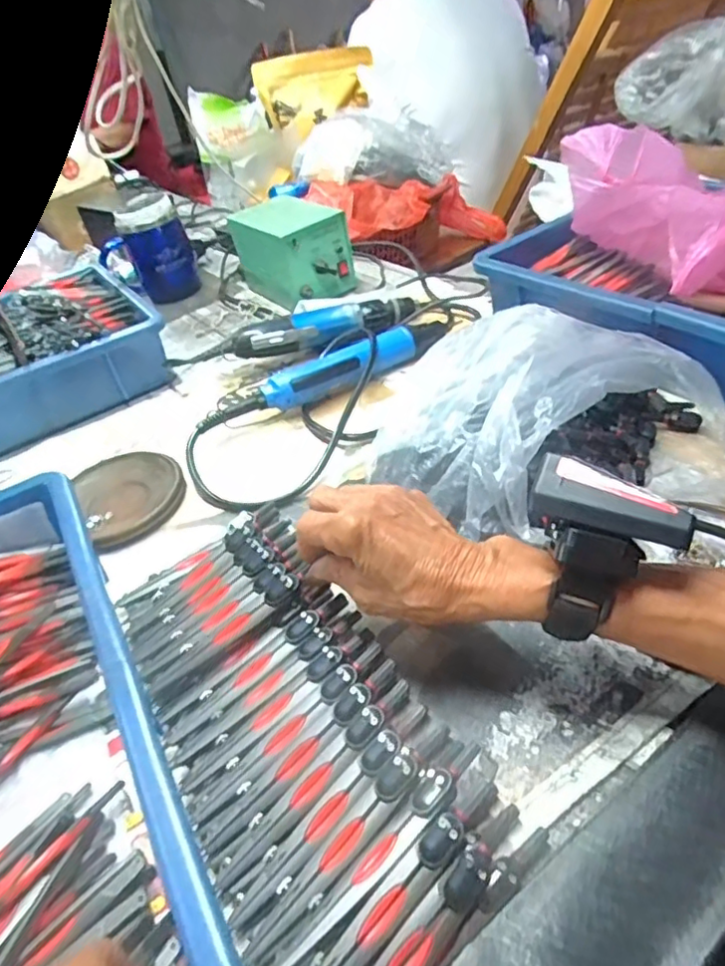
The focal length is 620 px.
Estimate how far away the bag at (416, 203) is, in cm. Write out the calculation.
Opposite edges: (304, 198), (506, 233)
Physical size across the view ≈ 34.0 cm
Apparent size = √((506 − 304)² + (233 − 198)²) = 205 px
Depth = focal length × physical size ÷ apparent size = 620 × 34.0 ÷ 205 = 102.8 cm
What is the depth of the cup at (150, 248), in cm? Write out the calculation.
Opposite edges: (131, 203), (174, 303)
Physical size across the view ≈ 15.3 cm
Apparent size = √((174 − 131)² + (303 − 203)²) = 109 px
Depth = focal length × physical size ÷ apparent size = 620 × 15.3 ÷ 109 = 87.0 cm
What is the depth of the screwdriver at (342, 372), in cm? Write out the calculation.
Opposite edges: (264, 399), (447, 329)
Physical size across the view ≈ 19.4 cm
Apparent size = √((447 − 264)² + (399 − 329)²) = 196 px
Depth = focal length × physical size ÷ apparent size = 620 × 19.4 ÷ 196 = 61.4 cm
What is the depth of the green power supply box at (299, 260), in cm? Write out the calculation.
Opposite edges: (240, 266), (348, 235)
Physical size across the view ≈ 14.6 cm
Apparent size = √((348 − 240)² + (266 − 235)²) = 112 px
Depth = focal length × physical size ÷ apparent size = 620 × 14.6 ÷ 112 = 80.8 cm
